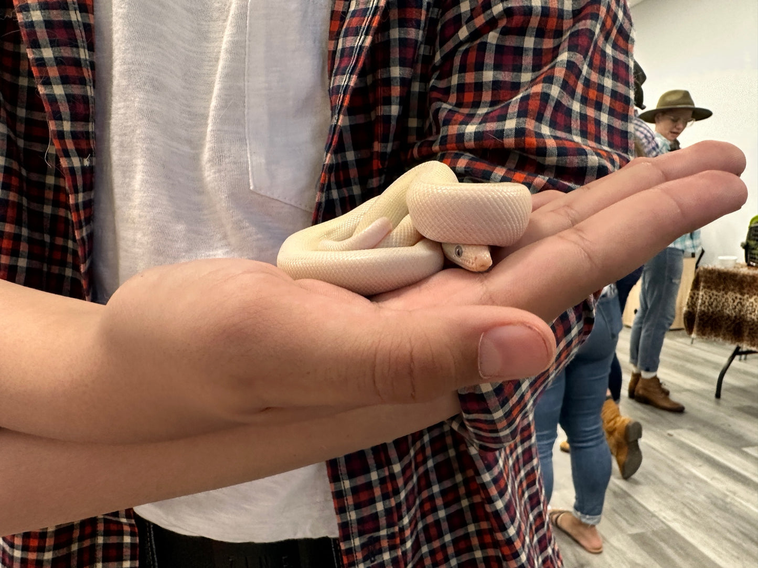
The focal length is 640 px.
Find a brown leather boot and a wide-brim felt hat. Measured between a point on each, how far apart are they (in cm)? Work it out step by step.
Brown leather boot: at (622, 438), depth ≈ 219.2 cm
Wide-brim felt hat: at (675, 103), depth ≈ 327.9 cm
Offset across the image ≈ 160.9 cm
Depth offset = 327.9 - 219.2 = 108.7 cm
Straight-line distance = sqrt(offset across the image^2 + depth offset^2) = sqrt(160.9^2 + 108.7^2) = 194.2 cm
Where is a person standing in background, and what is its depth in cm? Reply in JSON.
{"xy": [661, 267], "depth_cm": 287.7}
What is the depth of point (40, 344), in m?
0.76
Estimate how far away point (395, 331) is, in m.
0.69
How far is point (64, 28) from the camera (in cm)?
85.4
